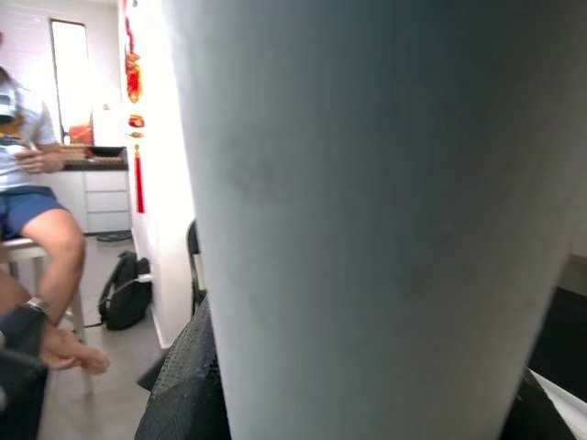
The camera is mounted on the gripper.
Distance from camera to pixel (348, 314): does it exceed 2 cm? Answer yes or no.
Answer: yes
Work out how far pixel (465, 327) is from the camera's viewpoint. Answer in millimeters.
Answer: 50 mm
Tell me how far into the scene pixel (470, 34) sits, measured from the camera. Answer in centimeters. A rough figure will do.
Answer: 4 cm
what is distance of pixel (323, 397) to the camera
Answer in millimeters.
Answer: 56 mm
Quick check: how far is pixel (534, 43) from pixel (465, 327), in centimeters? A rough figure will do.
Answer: 3 cm
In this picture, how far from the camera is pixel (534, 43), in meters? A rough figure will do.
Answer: 0.04 m
